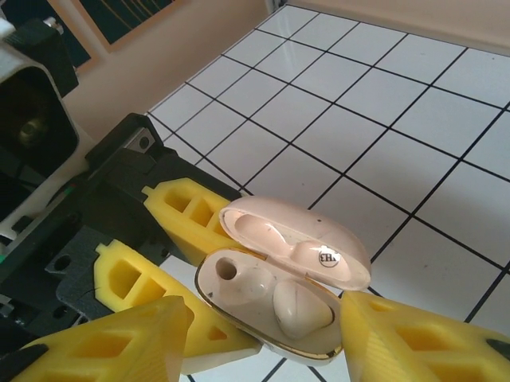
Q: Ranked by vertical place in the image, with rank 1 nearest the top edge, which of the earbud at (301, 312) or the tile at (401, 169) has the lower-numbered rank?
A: the tile
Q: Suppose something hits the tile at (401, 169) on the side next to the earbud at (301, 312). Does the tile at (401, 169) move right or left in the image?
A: right
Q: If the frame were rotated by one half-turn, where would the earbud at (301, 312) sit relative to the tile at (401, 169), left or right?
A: right
